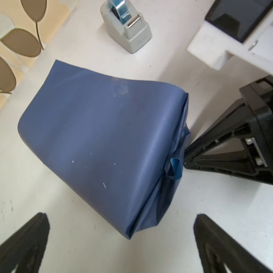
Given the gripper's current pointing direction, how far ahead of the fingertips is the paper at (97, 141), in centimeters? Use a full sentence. Along the gripper's pointing direction, the paper at (97, 141) lies ahead of the fingertips by 8.6 cm.
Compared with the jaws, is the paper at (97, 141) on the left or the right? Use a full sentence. With the gripper as reference, the paper at (97, 141) sits to the left.
